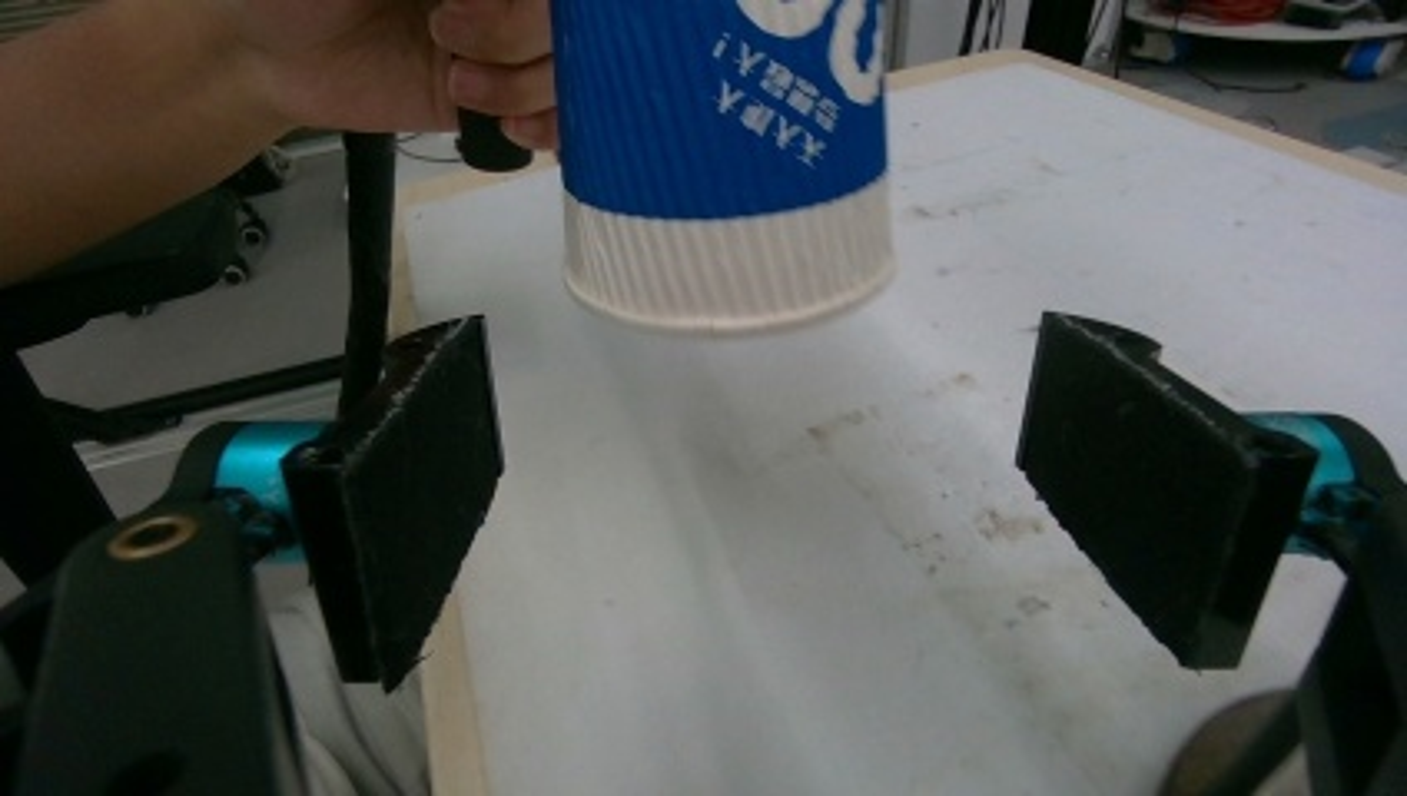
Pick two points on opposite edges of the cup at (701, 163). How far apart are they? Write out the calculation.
Real size ≈ 6.2 cm
Edge pixels: (563, 168), (885, 158)
Apparent size = √((885 - 563)² + (168 - 158)²) = 322 px
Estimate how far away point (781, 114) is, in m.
0.123
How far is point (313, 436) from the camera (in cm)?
8.3
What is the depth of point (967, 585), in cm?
22.3
